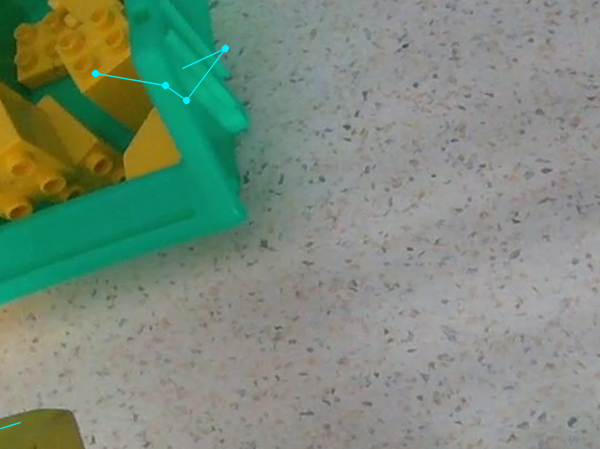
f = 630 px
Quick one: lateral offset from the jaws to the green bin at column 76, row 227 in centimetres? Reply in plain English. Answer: It comes to 11.4 cm to the left.
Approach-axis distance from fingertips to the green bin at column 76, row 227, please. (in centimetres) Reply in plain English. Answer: The green bin at column 76, row 227: 13.3 cm.
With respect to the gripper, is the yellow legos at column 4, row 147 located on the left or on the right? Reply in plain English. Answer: Left, no doubt.
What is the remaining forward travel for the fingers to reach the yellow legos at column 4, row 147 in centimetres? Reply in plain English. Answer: The yellow legos at column 4, row 147 is 13.5 cm ahead.
